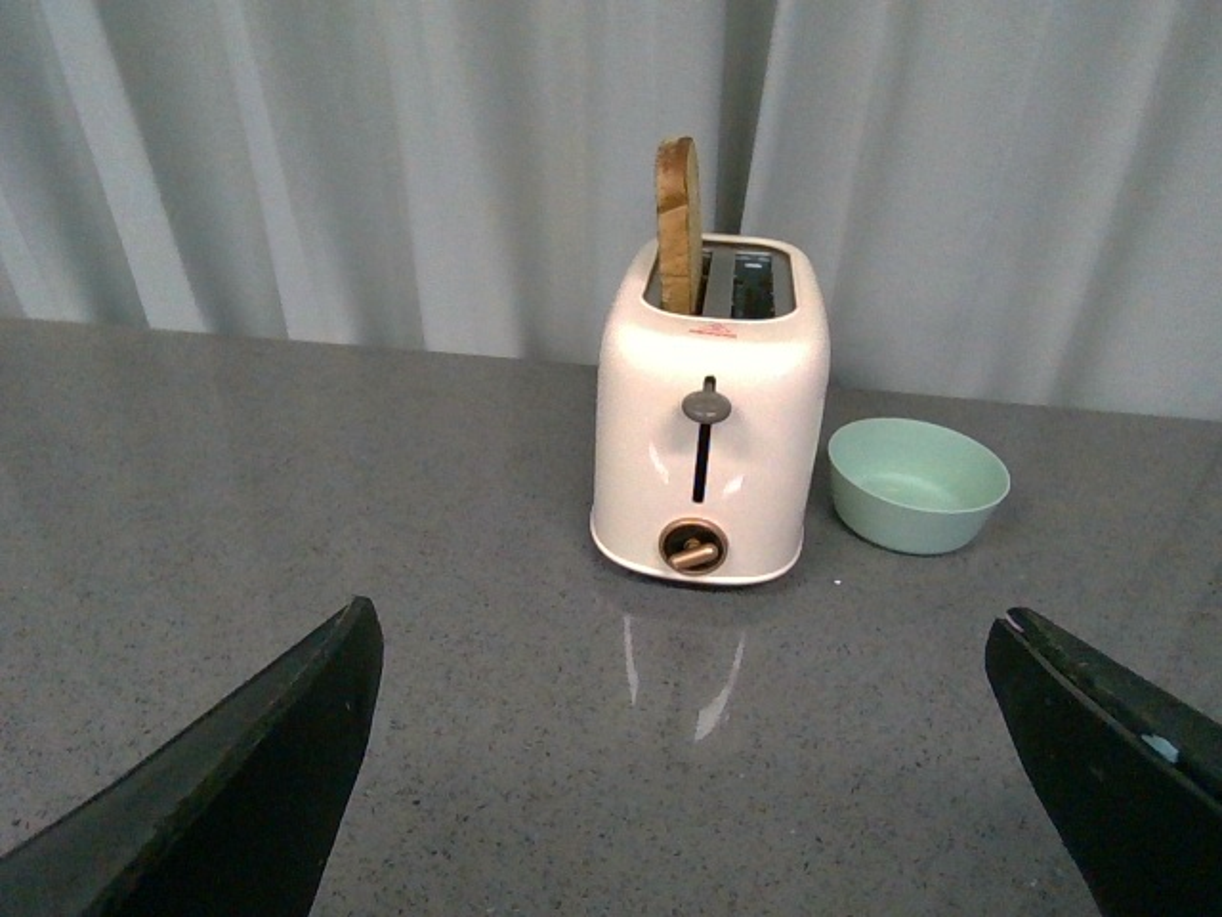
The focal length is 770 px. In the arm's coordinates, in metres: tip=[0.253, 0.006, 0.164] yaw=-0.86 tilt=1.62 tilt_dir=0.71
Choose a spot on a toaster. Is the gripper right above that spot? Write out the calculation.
Toaster: at (711, 409)
Where the gripper would land: below the picture
Gap right in the picture: about 0.043 m
Gap up in the picture: about 0.257 m
Picture right, in the arm's axes = (cos(yaw), sin(yaw)) = (cos(-0.86), sin(-0.86)) = (0.652, -0.758)
Picture up, in the arm's axes = (-sin(yaw), cos(yaw)) = (0.758, 0.652)
Move = gap right * picture right + gap up * picture up = 0.043 * (0.652, -0.758) + 0.257 * (0.758, 0.652) = (0.223, 0.135) m
Goal = tip + move = (0.253, 0.006) + (0.223, 0.135) = (0.476, 0.141) m
Length of the move = sqrt(0.223^2 + 0.135^2) = 0.261 m
Lined up (within 0.02 m)? 0.261 >= 0.02, so no
